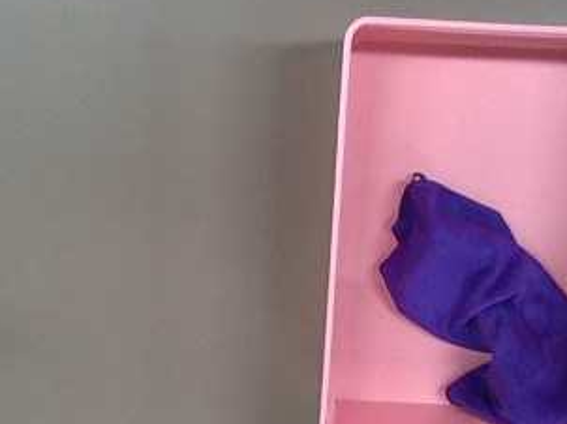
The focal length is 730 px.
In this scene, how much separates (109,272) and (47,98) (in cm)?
14.7

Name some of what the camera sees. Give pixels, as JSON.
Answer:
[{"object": "pink bin", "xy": [515, 40]}]

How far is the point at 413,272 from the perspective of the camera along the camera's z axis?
22.20 inches

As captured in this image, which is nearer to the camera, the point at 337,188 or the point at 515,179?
the point at 337,188

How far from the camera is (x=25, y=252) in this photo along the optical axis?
1.993ft

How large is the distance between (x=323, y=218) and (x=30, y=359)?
28.6 cm

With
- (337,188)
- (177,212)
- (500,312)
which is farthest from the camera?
(177,212)

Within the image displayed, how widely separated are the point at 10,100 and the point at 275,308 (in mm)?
269

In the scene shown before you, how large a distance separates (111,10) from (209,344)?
27.8cm

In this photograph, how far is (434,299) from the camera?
0.57 meters

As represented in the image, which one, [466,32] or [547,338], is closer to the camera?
[466,32]

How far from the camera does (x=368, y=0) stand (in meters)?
0.56

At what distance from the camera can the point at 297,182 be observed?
1.940ft

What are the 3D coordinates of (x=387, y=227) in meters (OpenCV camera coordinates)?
(0.085, 0.014, 0.596)

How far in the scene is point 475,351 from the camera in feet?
2.02

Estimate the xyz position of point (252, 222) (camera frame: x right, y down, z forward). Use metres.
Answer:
(-0.025, 0.010, 0.598)

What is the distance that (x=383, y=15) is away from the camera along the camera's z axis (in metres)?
0.56

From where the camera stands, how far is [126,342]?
0.62 meters
